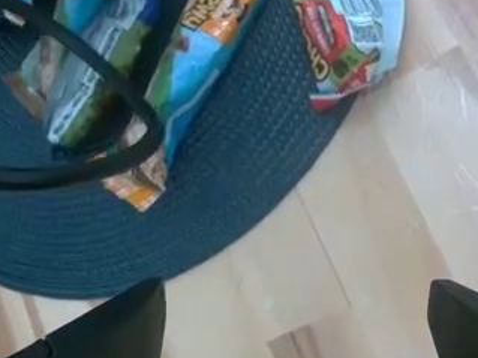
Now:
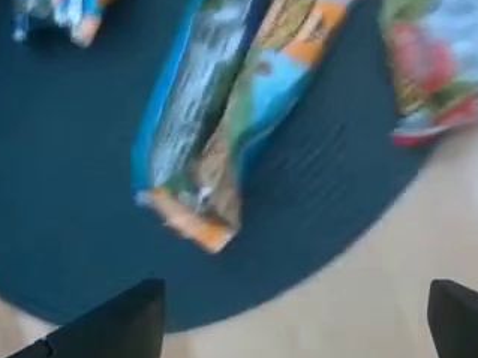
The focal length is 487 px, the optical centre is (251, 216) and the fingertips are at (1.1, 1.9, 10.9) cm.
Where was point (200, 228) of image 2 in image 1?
[132, 190]
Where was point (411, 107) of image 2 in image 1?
[320, 74]
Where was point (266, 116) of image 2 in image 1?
[189, 87]
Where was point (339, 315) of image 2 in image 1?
[272, 262]
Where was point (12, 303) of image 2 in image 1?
out of view
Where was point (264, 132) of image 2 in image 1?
[189, 102]
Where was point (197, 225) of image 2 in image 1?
[129, 188]
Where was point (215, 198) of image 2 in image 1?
[143, 164]
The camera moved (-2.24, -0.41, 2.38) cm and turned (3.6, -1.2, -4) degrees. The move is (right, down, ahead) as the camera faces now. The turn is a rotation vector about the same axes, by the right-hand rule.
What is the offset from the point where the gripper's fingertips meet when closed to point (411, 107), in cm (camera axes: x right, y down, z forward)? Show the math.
Same point in image 1: (320, 74)
Lens distortion: small
With the camera's turn undone = (320, 74) rotated by (-3.6, 1.2, 4) degrees = (338, 112)
Disparity in x = 338 - 411 = -73 px
Pixels from centre = 338 - 251 = 87 px
Depth = (focal length * move right - pixels from centre * move ahead) / disparity = (487 * (-2.24) - 87 * 2.38) / (-73) = (-1090.88 - 207.06) / (-73) = -1297.94 / (-73) = 17.8 cm
Right of the camera = (x - centre x) * depth / focal length = (411 - 251) * 17.8 / 487 = 5.8 cm
Down from the camera = (y - centre y) * depth / focal length = (107 - 216) * 17.8 / 487 = -4.0 cm
Offset = (right, down, depth) - fingertips = (5.8, -4.0, 17.8) - (1.1, 1.9, 10.9) = (4.7, -5.9, 6.9) cm
Between the fingers? no
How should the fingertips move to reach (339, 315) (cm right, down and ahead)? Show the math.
Same point in image 1: (272, 262)
Lens distortion: small
With the camera's turn undone = (272, 262) rotated by (-3.6, 1.2, 4) degrees = (278, 295)
Disparity in x = 278 - 339 = -61 px
Pixels from centre = 278 - 251 = 27 px
Depth = (focal length * move right - pixels from centre * move ahead) / disparity = (487 * (-2.24) - 27 * 2.38) / (-61) = (-1090.88 - 64.26) / (-61) = -1155.14 / (-61) = 18.9 cm
Right of the camera = (x - centre x) * depth / focal length = (339 - 251) * 18.9 / 487 = 3.4 cm
Down from the camera = (y - centre y) * depth / focal length = (315 - 216) * 18.9 / 487 = 3.8 cm
Offset = (right, down, depth) - fingertips = (3.4, 3.8, 18.9) - (1.1, 1.9, 10.9) = (2.3, 1.9, 8.0) cm
Between the fingers? no
